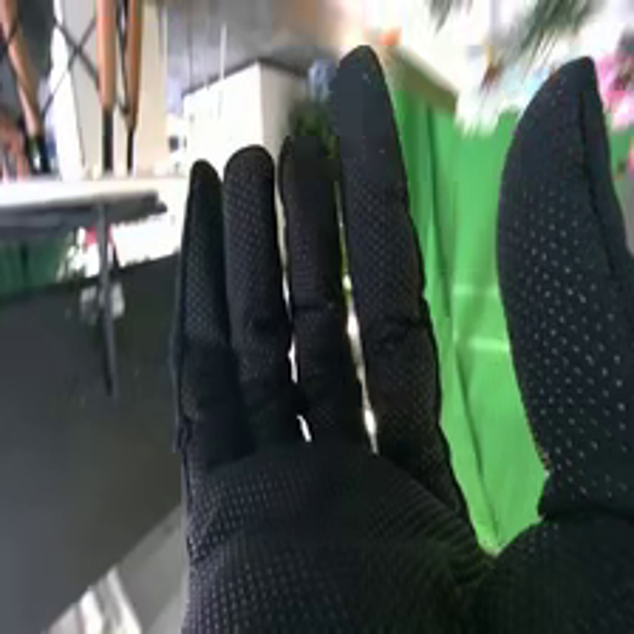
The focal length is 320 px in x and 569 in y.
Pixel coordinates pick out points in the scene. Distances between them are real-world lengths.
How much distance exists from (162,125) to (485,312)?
2042mm

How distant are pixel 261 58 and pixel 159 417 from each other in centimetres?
278.6

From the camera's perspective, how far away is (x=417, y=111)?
1413mm

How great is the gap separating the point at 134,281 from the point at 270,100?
9.303 feet

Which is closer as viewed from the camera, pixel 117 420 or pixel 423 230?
pixel 117 420

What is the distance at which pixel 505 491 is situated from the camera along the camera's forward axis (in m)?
1.270

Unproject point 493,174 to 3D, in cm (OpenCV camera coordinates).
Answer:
(68.4, -31.2, 125.2)

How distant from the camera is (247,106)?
325.0 centimetres

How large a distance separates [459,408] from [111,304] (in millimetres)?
1238

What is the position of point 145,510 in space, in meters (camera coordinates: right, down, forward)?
(-0.409, 0.259, 0.746)

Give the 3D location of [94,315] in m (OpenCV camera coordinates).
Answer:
(-0.448, 0.001, 0.631)

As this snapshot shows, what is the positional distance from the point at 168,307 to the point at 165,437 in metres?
0.178

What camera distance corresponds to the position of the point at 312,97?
338.8cm

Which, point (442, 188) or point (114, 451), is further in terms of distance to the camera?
point (442, 188)

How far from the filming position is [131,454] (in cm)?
71.2

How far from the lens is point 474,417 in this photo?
130.3 cm

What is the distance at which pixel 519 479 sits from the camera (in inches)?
48.86

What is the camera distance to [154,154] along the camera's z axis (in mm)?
2106

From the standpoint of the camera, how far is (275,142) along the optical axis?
3.378 metres

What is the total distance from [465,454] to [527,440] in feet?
0.746

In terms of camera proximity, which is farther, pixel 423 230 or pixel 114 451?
pixel 423 230
